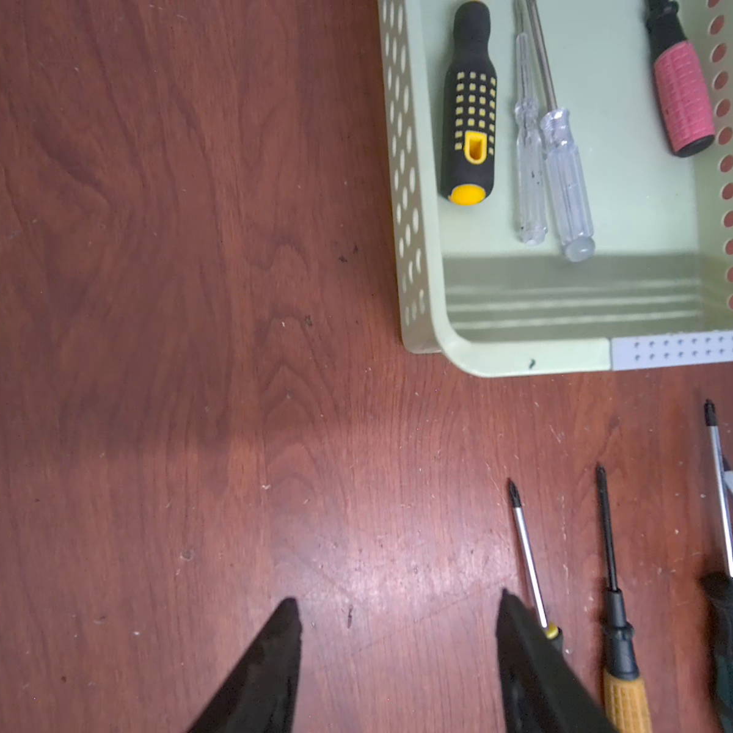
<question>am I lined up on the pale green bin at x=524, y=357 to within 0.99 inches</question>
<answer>No.</answer>
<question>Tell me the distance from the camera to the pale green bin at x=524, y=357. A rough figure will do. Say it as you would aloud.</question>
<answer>Five inches.</answer>
